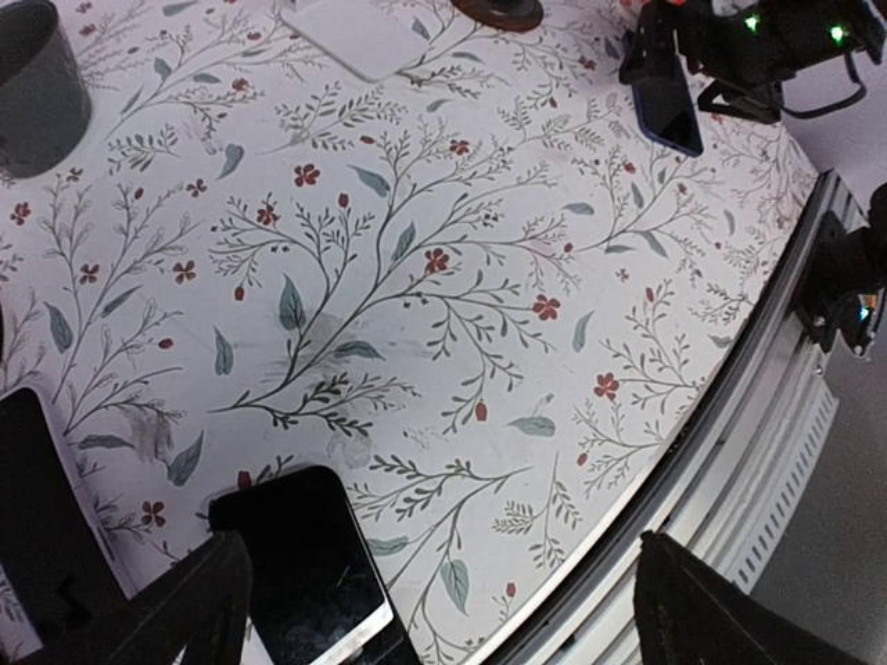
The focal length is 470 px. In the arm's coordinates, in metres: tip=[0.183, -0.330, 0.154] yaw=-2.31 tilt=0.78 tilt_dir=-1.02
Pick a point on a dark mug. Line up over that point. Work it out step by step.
Dark mug: pixel (63, 103)
Where the gripper would land: (365, 507)
Error right in the picture ≈ -0.207 m
Error up in the picture ≈ 0.209 m
Picture right, in the arm's axes = (cos(yaw), sin(yaw)) = (cos(-2.31), sin(-2.31)) = (-0.674, -0.739)
Picture up, in the arm's axes = (-sin(yaw), cos(yaw)) = (0.739, -0.674)
Move = error right × picture right + error up × picture up = -0.207 × (-0.674, -0.739) + 0.209 × (0.739, -0.674) = (0.294, 0.012) m
New position = tip + move = (0.183, -0.330) + (0.294, 0.012) = (0.477, -0.318) m
Length of the move = √(0.294² + 0.012²) = 0.294 m
Lined up to begin with (within 0.02 m)? 0.294 ≥ 0.02, so no
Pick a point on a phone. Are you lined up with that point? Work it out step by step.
Phone: pixel (663, 103)
Where the gripper would land: (365, 507)
Error right in the picture ≈ 0.252 m
Error up in the picture ≈ 0.330 m
Picture right, in the arm's axes = (cos(yaw), sin(yaw)) = (cos(-2.31), sin(-2.31)) = (-0.674, -0.739)
Picture up, in the arm's axes = (-sin(yaw), cos(yaw)) = (0.739, -0.674)
Move = error right × picture right + error up × picture up = 0.252 × (-0.674, -0.739) + 0.330 × (0.739, -0.674) = (0.074, -0.409) m
New position = tip + move = (0.183, -0.330) + (0.074, -0.409) = (0.257, -0.739) m
Length of the move = √(0.074² + (-0.409)²) = 0.416 m
Lined up (within 0.02 m)? 0.416 ≥ 0.02, so no
